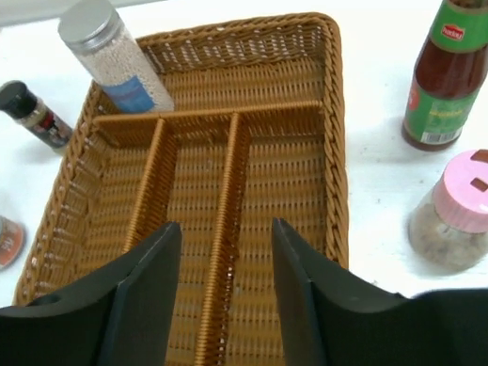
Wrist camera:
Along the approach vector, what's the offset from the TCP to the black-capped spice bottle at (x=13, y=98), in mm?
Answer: 252 millimeters
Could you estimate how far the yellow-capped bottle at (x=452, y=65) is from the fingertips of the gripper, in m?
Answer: 0.225 meters
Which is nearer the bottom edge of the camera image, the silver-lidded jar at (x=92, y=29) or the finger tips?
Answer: the finger tips
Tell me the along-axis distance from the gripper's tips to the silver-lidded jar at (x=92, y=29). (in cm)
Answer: 23.8 centimeters
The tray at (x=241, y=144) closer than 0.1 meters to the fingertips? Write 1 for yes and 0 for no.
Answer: 0
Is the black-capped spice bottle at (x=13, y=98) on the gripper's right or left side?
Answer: left
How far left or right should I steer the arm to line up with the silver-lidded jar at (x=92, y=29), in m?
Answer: left: 0.125 meters
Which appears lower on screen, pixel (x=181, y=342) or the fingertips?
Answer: pixel (x=181, y=342)
